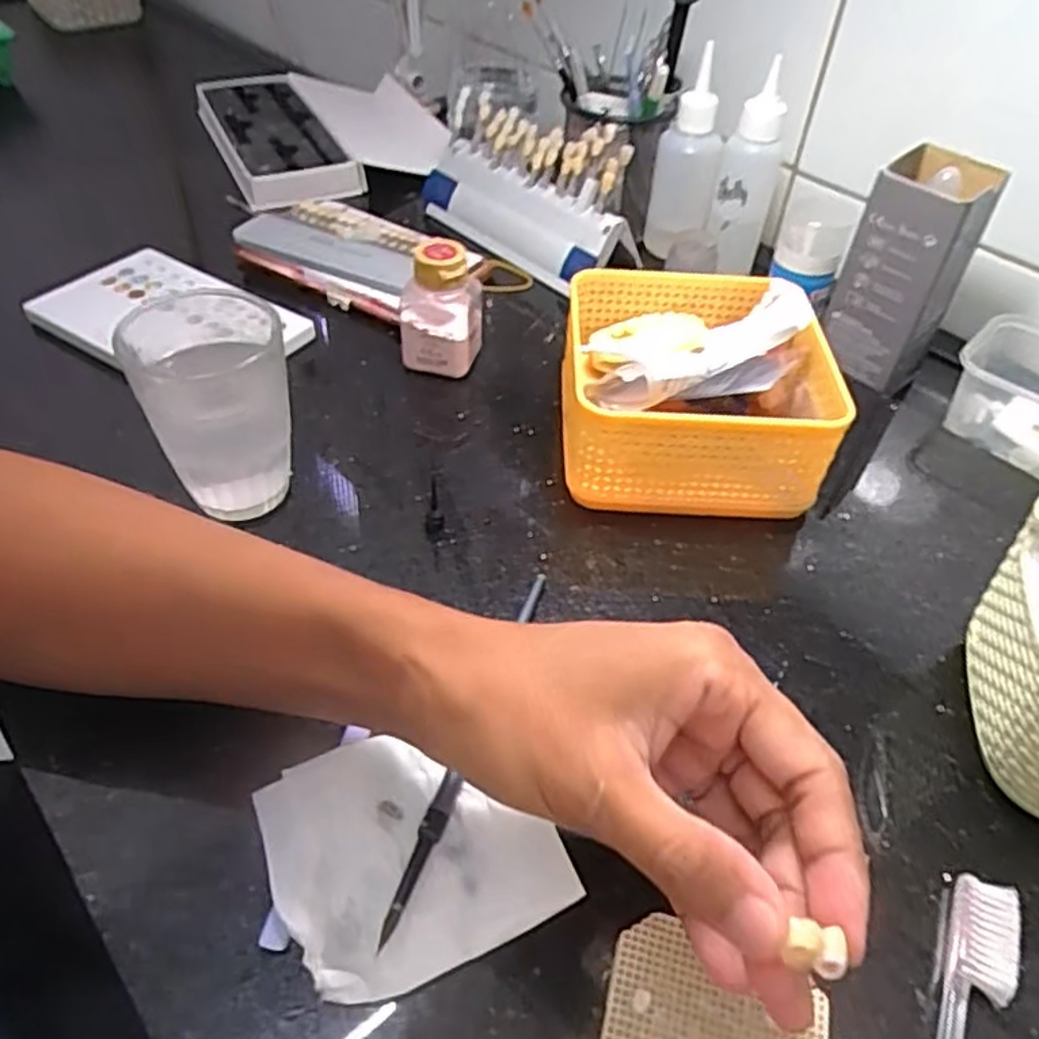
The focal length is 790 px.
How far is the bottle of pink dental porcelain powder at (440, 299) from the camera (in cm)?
46.5
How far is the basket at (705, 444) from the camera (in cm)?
42.4
